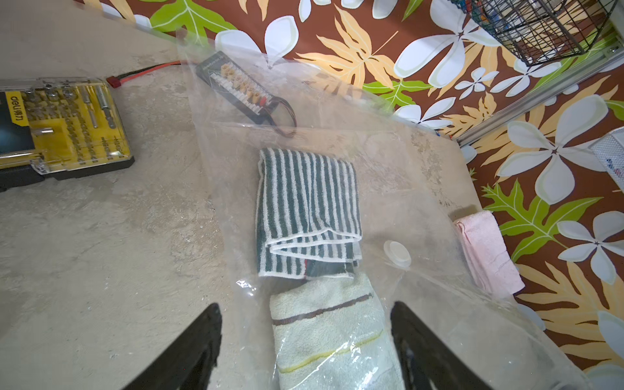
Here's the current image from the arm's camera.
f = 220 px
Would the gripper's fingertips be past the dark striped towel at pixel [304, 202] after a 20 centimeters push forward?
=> no
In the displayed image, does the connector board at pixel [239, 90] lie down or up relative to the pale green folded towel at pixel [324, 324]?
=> up
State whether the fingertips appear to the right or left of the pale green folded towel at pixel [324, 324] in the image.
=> left
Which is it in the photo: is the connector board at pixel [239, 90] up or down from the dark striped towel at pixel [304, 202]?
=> up
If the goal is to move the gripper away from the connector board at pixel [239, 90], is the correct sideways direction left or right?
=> right
